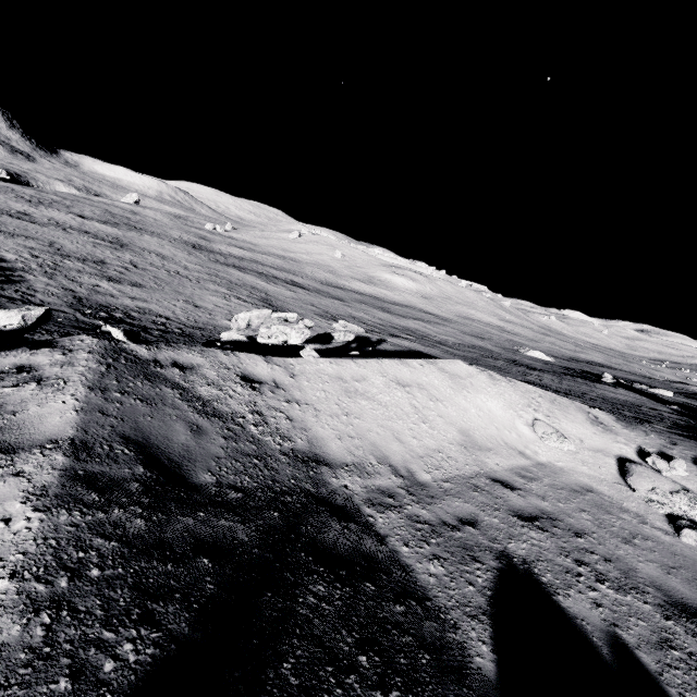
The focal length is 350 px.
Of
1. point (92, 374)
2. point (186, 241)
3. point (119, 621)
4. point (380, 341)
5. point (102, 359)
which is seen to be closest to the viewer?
point (119, 621)

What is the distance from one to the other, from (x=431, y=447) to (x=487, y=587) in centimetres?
330

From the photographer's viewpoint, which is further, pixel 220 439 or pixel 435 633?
pixel 220 439

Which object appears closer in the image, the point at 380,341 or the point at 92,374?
the point at 92,374

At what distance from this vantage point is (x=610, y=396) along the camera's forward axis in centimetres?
3562

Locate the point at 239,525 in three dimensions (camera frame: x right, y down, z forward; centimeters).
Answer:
(-124, 201, 396)

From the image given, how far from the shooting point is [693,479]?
8.57 m

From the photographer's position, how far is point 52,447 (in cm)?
384

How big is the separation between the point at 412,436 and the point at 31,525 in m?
6.35

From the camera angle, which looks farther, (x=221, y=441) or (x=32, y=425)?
(x=221, y=441)

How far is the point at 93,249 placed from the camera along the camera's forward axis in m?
40.3

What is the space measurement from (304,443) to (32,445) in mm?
3716

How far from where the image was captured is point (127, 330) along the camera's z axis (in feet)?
27.4

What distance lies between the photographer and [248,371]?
7.50 m

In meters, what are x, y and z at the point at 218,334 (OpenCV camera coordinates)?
(-9.10, -0.95, 24.38)

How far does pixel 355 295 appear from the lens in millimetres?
72750

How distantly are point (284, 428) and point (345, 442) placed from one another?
123 cm

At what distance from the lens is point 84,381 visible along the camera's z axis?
507 cm

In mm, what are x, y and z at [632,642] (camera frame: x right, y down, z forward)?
(3438, 3556, 4223)

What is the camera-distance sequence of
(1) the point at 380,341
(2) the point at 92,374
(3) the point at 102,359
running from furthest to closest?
(1) the point at 380,341, (3) the point at 102,359, (2) the point at 92,374

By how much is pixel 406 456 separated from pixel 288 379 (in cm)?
306

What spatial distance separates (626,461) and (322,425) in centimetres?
818

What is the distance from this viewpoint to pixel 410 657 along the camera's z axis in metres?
3.26
